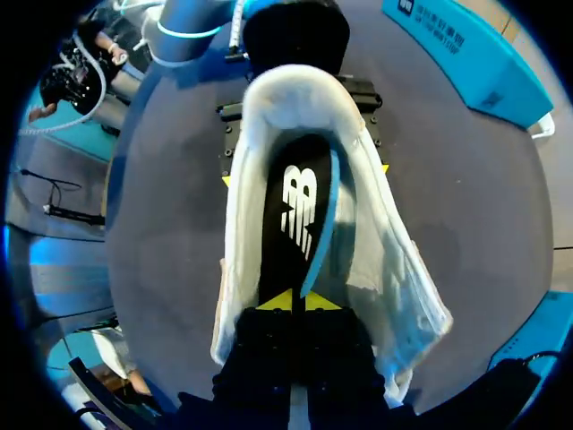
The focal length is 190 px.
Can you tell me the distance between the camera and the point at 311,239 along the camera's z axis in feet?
0.341

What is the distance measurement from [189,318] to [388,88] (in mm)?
370

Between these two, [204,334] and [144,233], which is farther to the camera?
[144,233]

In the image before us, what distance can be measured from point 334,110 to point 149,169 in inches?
10.43

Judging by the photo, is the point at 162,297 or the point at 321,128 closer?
the point at 321,128

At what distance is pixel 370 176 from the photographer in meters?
0.083

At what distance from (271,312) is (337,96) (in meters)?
0.102

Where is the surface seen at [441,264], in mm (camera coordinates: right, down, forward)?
(148, 46, 150)

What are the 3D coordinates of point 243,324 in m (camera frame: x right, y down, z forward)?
(-0.026, 0.049, 0.077)

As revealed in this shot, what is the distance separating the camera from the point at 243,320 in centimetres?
8.0

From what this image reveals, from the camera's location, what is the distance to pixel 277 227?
0.345 feet

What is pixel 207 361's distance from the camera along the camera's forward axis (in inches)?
6.39

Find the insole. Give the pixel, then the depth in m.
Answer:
(286, 215), 0.104 m

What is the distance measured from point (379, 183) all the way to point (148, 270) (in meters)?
0.270

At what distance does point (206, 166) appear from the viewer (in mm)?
188

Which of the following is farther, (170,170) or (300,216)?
(170,170)

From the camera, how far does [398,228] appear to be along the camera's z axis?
0.253ft

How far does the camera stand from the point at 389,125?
0.171m
